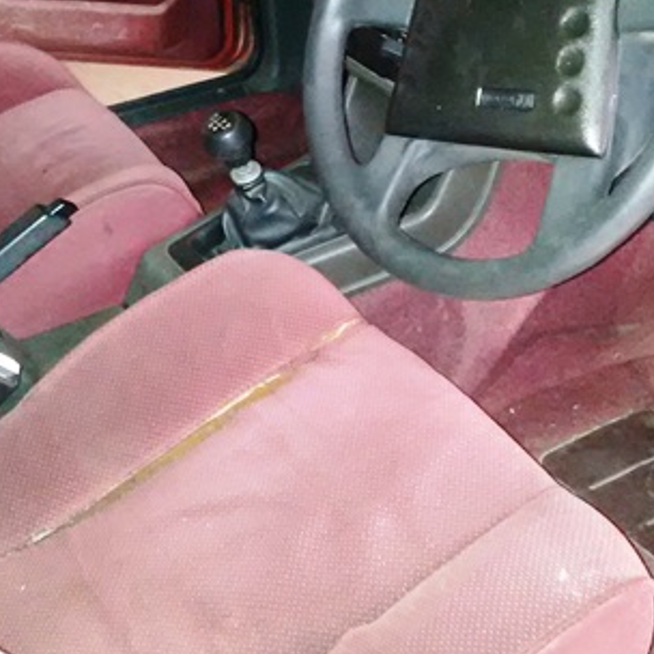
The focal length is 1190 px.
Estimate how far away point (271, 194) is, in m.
1.18
